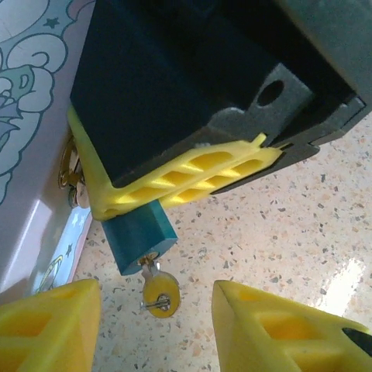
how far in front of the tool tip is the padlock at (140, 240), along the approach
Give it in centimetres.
1.1 cm
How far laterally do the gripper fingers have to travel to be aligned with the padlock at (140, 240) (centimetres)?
Left 0.5 cm
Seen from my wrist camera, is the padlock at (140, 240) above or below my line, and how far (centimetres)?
Up 1.3 cm
